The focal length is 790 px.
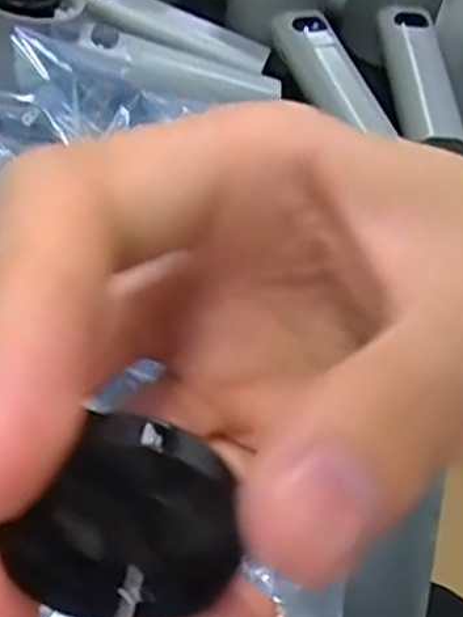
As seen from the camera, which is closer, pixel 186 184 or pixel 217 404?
pixel 186 184

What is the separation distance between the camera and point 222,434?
0.468ft

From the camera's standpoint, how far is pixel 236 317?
0.145 m

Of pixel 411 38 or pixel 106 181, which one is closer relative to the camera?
pixel 106 181

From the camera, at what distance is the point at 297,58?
460mm

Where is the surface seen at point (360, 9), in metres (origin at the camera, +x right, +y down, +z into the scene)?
(0.080, -0.178, 0.511)

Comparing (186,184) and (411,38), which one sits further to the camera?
(411,38)

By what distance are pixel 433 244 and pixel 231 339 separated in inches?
1.58

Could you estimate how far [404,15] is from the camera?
47.8 centimetres

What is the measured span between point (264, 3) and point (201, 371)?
369 mm

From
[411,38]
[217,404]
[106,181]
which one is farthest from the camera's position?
[411,38]

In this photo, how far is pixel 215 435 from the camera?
143mm

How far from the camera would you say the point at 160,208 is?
0.115 m

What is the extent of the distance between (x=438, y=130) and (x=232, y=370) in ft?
1.043

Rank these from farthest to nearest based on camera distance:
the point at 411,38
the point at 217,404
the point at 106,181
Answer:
the point at 411,38
the point at 217,404
the point at 106,181

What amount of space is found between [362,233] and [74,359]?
0.189ft

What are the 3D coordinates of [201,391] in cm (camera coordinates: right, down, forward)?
(-0.5, 1.5, 14.4)

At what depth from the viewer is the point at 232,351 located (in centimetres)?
14.5

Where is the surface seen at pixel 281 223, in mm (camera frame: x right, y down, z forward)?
(8, -13, 131)

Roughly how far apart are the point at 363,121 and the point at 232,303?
0.316 m

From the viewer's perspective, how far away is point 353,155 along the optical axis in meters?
0.132

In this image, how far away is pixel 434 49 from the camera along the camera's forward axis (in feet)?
1.535

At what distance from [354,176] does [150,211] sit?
36 millimetres
